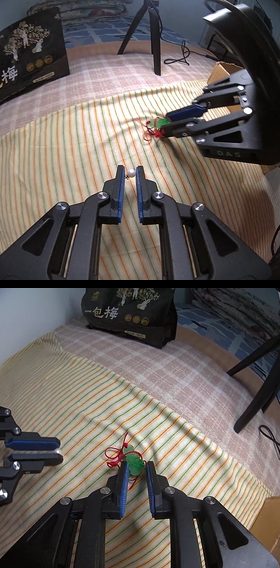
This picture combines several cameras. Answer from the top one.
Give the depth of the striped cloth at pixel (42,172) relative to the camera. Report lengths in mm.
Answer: I'd estimate 120 millimeters.
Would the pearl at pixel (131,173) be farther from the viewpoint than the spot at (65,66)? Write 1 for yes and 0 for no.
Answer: 0
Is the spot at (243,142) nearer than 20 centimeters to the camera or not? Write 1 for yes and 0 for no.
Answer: 1
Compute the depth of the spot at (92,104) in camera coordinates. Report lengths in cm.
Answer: The depth is 17.9 centimeters.
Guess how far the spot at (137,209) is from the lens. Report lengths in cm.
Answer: Approximately 12.4 centimeters.
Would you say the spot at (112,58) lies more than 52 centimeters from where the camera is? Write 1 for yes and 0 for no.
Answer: 0
